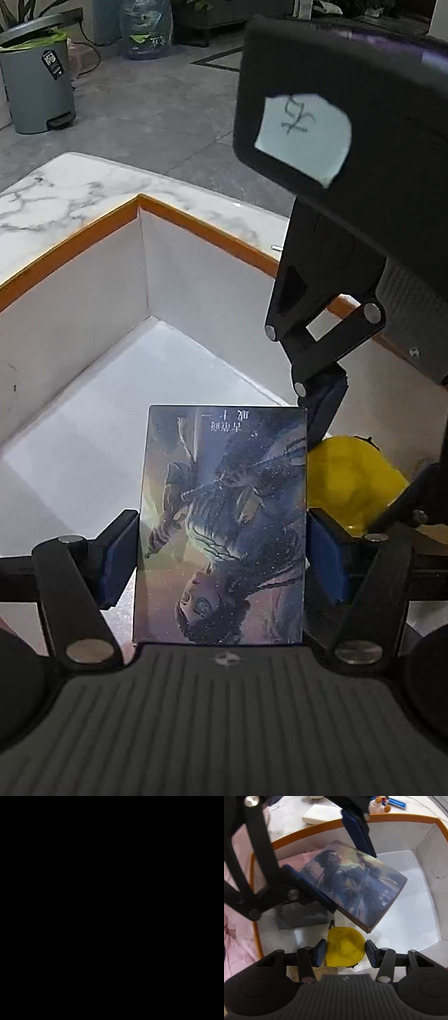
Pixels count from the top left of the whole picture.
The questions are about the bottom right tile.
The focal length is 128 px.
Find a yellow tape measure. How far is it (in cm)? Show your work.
Position in the image: (345, 947)
Opposite edges: (344, 966), (346, 926)
Span in pixels = √((346 - 344)² + (966 - 926)²) = 40 px
Actual span ≈ 4.2 cm
Distance = focal length · actual span / span in pixels = 128 · 4.2 / 40 = 13.4 cm
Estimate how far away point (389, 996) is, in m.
0.04
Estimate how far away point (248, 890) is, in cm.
8.5
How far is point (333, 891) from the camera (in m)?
0.11
